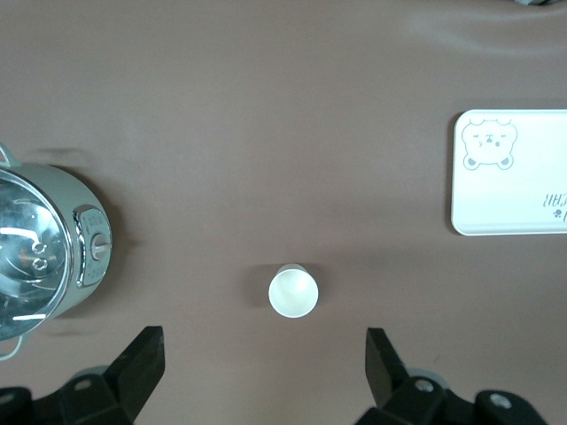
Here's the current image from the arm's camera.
Q1. Camera-to-spot at column 477, row 349 range in mm?
A1. Approximately 647 millimeters

Q2. Tell me the distance between the spot at column 227, row 63 and the spot at column 272, row 321. Measure in mm.
A2. Approximately 455 millimeters

Q3. how far the spot at column 471, row 290 from the spot at column 403, row 122
Measure in mm.
A3. Approximately 335 millimeters

Q4. Depth reading at the spot at column 227, row 63 in mm?
A4. Approximately 571 millimeters

Q5. How far does the camera sit from the spot at column 272, row 321 in mm?
A5. Approximately 620 millimeters

Q6. Less than 300 millimeters between the lens and the spot at column 403, row 122?
A6. No

Q7. Distance of the spot at column 471, row 290 from the lens in mm?
A7. Approximately 634 millimeters

